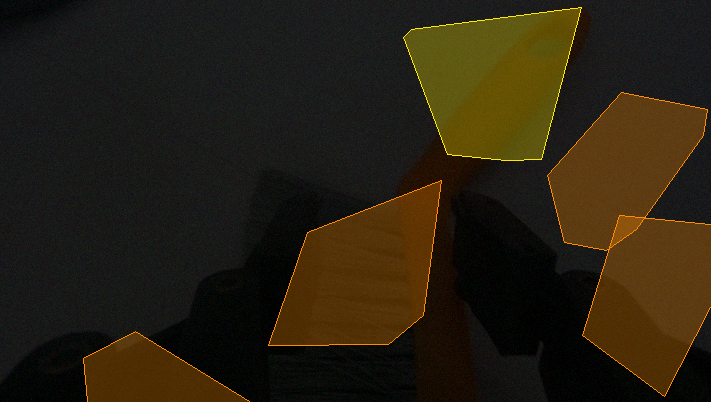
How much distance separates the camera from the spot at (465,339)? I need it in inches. 4.5 in
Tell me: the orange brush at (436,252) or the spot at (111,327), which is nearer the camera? the orange brush at (436,252)
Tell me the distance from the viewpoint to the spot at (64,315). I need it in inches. 6.1 in
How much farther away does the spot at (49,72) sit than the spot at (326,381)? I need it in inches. 5.3 in
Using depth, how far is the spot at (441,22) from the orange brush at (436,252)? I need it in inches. 5.1 in
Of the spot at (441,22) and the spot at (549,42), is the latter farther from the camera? no
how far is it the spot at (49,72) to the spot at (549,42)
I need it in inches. 11.7 in
